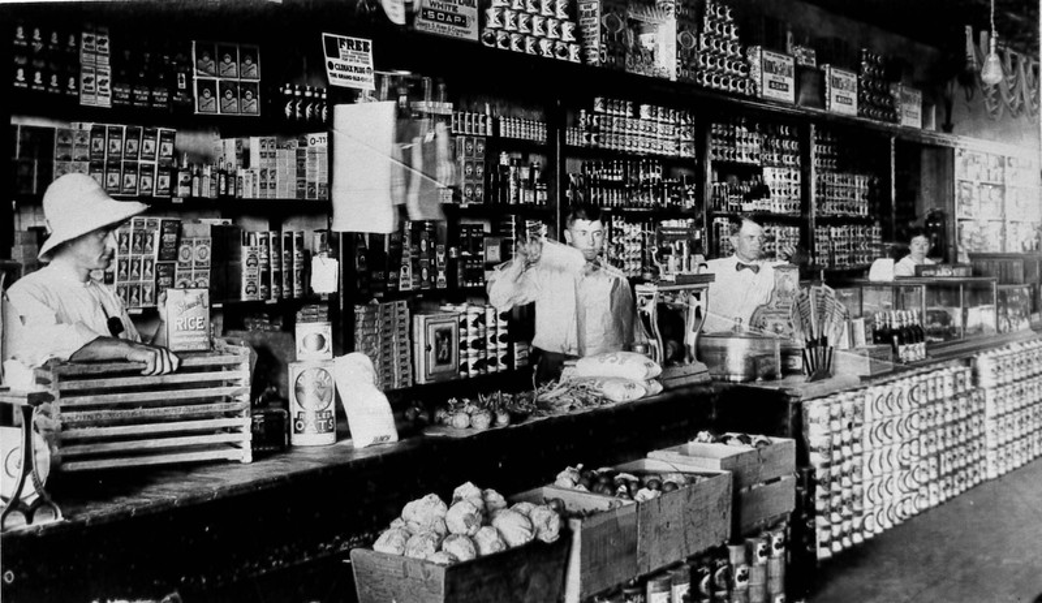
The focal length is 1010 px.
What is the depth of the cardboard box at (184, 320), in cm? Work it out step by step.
Endpoints: (188, 288), (188, 351)
Real size ≈ 16.7 cm
Size in the image = 351 − 288 = 63 px
Distance = focal length × real size ÷ size in the image = 1010 × 16.7 ÷ 63 = 267.7 cm
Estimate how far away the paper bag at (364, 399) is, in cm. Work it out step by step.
Endpoints: (351, 352), (378, 444)
Real size ≈ 28.0 cm
Size in the image = √((378 − 351)² + (444 − 352)²) = 96 px
Distance = focal length × real size ÷ size in the image = 1010 × 28.0 ÷ 96 = 294.6 cm
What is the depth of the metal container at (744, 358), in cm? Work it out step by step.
Endpoints: (698, 357), (780, 357)
Real size ≈ 37.1 cm
Size in the image = 780 − 698 = 82 px
Distance = focal length × real size ÷ size in the image = 1010 × 37.1 ÷ 82 = 457.0 cm
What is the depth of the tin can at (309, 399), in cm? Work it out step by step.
Endpoints: (312, 361), (312, 446)
Real size ≈ 24.6 cm
Size in the image = 446 − 361 = 85 px
Distance = focal length × real size ÷ size in the image = 1010 × 24.6 ÷ 85 = 292.3 cm
